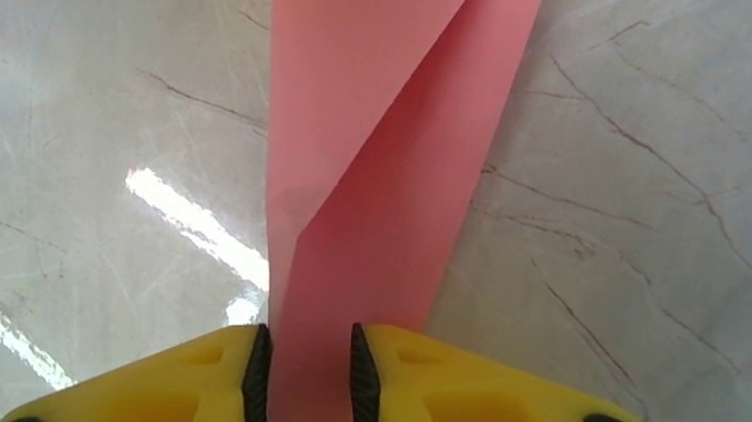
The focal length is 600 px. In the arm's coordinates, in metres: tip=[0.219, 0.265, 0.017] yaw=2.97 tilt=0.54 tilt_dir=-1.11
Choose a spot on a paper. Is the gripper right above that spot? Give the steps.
Paper: at (392, 67)
Where the gripper would land: (327, 334)
Gap right in the image ≈ 0.013 m
Gap up in the image ≈ 0.045 m
Image right, in the arm's axes = (cos(yaw), sin(yaw)) = (cos(2.97), sin(2.97)) = (-0.985, 0.171)
Image up, in the arm's axes = (-sin(yaw), cos(yaw)) = (-0.171, -0.985)
Move = gap right × image right + gap up × image up = 0.013 × (-0.985, 0.171) + 0.045 × (-0.171, -0.985) = (-0.020, -0.042) m
New position = tip + move = (0.219, 0.265) + (-0.020, -0.042) = (0.199, 0.223) m
Distance to move = √((-0.020)² + (-0.042)²) = 0.047 m
Lined up (within 0.02 m)? 0.047 ≥ 0.02, so no
